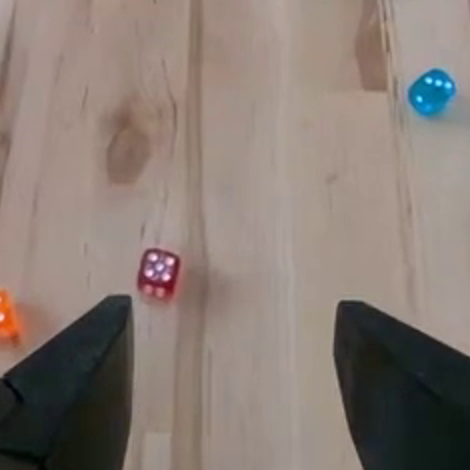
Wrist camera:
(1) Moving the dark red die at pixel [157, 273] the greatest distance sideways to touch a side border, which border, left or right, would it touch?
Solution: right
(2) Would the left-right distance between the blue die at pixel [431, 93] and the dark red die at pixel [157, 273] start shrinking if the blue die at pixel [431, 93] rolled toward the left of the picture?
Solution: yes
